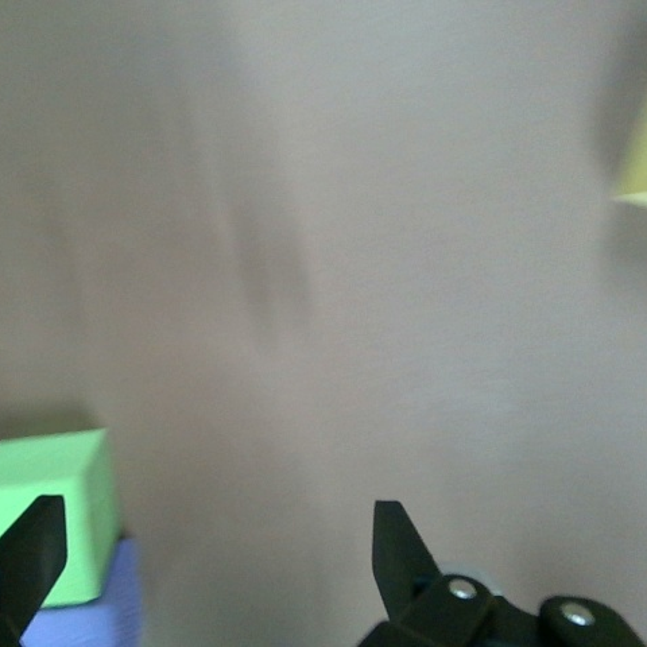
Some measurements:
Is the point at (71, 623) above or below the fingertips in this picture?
The point at (71, 623) appears below the fingertips in the picture.

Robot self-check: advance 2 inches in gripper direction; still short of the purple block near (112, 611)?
yes

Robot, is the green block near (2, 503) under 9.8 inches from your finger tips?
yes

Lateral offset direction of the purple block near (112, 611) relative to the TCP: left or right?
Looks like left.

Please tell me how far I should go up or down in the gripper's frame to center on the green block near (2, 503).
The TCP, moving up or down in the end effector's frame to center on the green block near (2, 503), needs to go 0.8 inches down.

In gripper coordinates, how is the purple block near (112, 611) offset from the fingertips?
The gripper should go 2.3 inches to the left, 3.2 inches down and 3.1 inches forward.

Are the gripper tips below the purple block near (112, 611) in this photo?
No.

